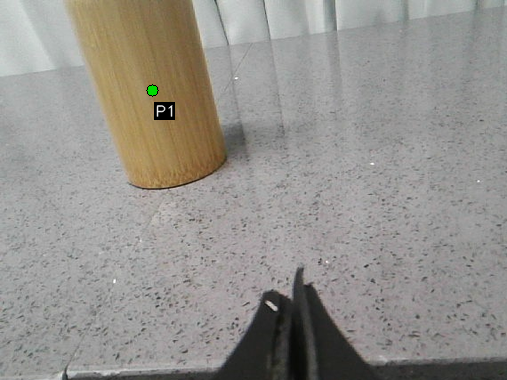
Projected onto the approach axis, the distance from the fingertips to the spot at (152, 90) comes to 0.196m.
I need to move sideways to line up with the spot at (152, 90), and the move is 0.089m to the left.
